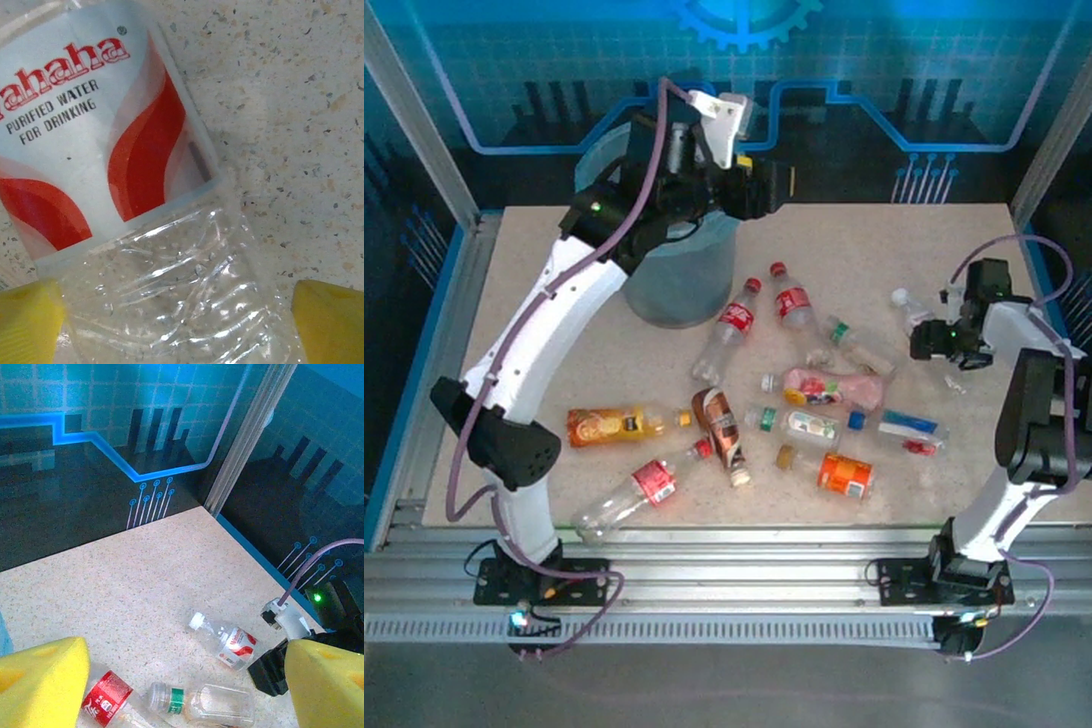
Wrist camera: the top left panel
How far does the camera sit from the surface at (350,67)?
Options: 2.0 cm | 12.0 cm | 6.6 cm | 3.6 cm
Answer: 12.0 cm
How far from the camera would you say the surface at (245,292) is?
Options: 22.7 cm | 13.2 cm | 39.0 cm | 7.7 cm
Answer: 13.2 cm
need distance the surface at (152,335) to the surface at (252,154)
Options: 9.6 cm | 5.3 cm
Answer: 9.6 cm
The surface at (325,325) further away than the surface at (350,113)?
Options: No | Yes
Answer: No
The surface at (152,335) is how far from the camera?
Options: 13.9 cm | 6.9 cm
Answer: 13.9 cm
